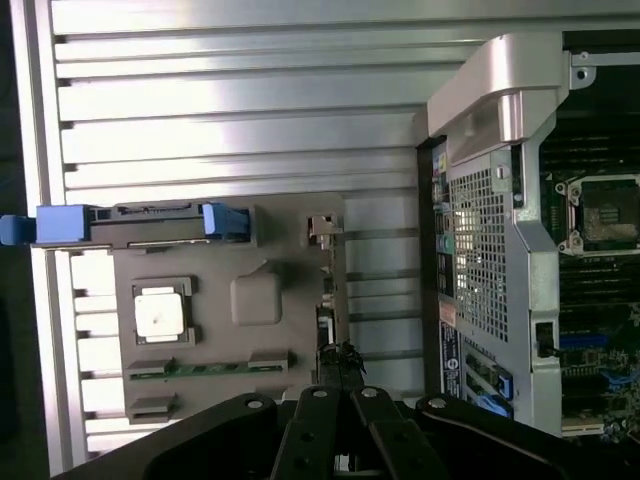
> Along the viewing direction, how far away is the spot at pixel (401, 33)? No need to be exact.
37 centimetres.
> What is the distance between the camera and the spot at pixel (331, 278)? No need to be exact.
30 centimetres.
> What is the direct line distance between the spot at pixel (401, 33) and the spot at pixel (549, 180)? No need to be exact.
20 centimetres.
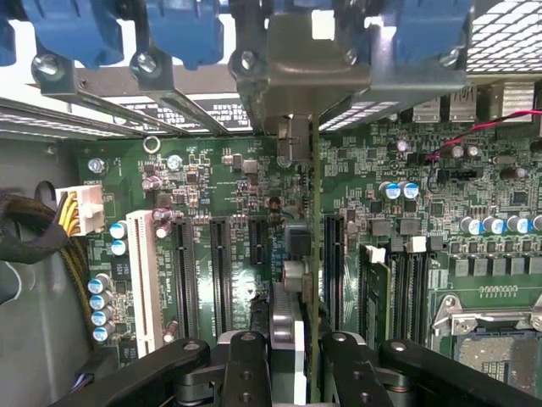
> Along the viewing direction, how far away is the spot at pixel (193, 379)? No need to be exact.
9 centimetres.
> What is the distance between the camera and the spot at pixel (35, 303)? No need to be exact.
15 centimetres.
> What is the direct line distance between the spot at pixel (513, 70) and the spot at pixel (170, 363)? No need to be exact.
17 centimetres.
